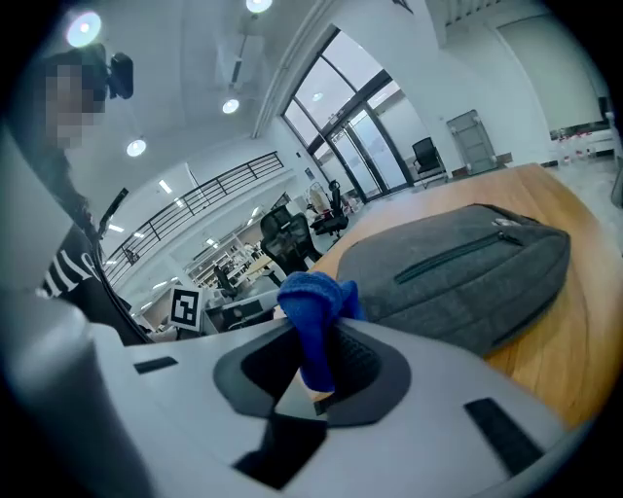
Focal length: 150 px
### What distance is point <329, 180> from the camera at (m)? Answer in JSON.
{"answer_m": 5.199}

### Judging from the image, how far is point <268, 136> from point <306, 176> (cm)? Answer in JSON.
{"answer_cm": 257.6}

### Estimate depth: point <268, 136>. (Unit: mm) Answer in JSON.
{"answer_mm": 5297}

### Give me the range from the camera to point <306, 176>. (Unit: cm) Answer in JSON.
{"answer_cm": 535.1}

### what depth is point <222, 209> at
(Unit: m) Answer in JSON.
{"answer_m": 4.441}

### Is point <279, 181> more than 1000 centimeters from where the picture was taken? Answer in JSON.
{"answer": false}

